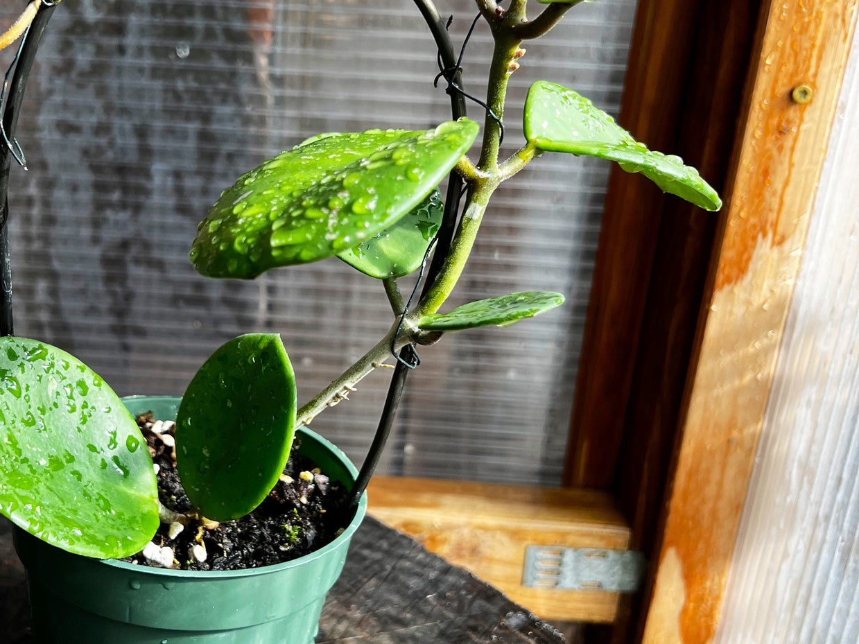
- Where along the depth axis is the wet leaf surface located at column 324, row 198, counting from the camera? Use inches.
- 14.8 inches
- Can u tell how long the wet leaf surface located at column 324, row 198 is
Use inches.
- 3.4 inches
